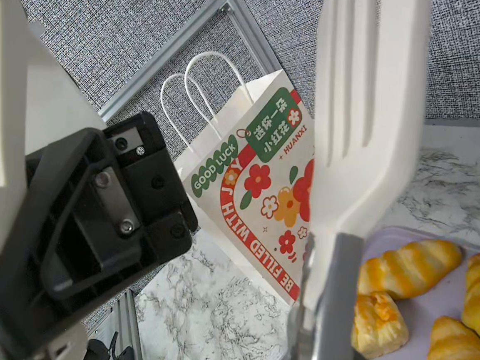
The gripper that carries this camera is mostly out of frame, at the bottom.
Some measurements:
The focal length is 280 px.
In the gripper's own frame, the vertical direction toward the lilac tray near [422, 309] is down.
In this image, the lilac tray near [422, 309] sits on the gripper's right.
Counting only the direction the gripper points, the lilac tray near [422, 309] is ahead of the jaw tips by 17.2 centimeters.
